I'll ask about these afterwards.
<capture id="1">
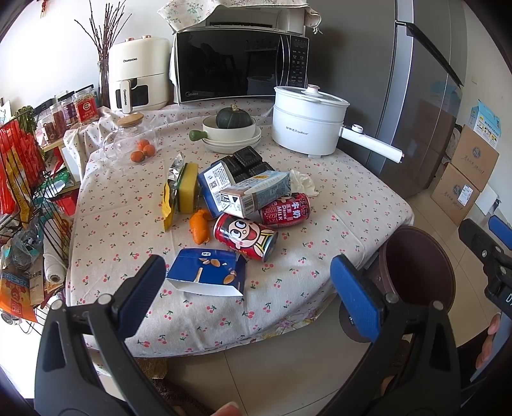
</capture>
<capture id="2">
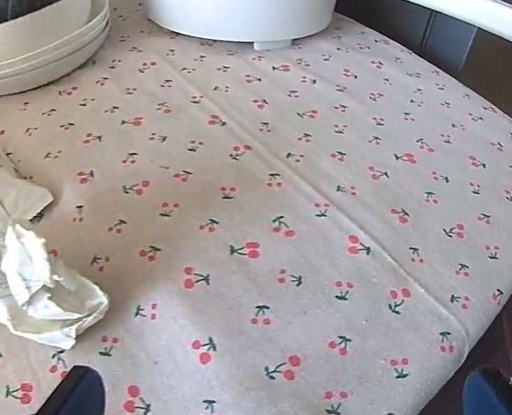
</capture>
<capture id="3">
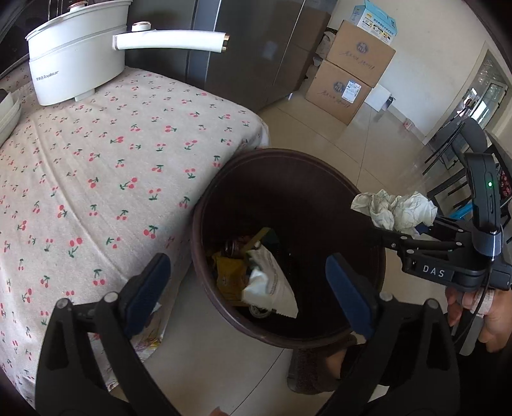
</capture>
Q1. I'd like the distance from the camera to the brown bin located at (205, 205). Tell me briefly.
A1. It's 19.2 cm away.

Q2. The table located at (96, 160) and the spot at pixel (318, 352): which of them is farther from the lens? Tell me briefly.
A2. That would be the spot at pixel (318, 352).

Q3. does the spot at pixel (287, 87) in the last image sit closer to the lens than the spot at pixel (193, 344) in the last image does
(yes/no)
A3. No.

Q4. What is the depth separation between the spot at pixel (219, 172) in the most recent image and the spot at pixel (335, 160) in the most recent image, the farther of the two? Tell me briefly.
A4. Close to 57.8 cm.

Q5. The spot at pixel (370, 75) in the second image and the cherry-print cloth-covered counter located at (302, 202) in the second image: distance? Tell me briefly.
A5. Roughly 19.9 cm.

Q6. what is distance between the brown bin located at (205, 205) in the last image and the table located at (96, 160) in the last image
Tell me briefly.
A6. approx 13.2 cm

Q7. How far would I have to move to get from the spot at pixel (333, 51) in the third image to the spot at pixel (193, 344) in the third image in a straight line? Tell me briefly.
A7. Just about 136.6 cm.

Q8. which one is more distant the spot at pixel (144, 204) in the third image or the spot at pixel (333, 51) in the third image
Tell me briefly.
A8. The spot at pixel (333, 51) in the third image is farther.

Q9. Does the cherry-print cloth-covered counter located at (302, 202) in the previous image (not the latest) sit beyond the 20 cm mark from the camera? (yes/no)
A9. Yes.

